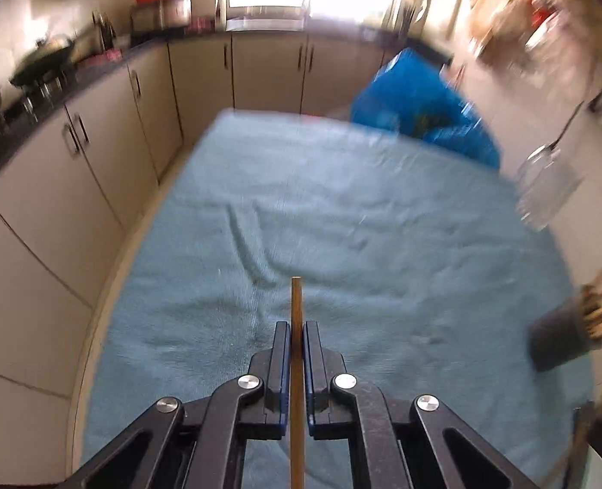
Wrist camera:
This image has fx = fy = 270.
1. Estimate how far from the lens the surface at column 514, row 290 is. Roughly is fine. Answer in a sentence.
It's roughly 27 cm from the lens.
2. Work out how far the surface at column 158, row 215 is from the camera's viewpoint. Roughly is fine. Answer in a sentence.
It's 28 cm away.
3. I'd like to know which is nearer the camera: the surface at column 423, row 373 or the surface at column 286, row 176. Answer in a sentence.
The surface at column 423, row 373 is closer.
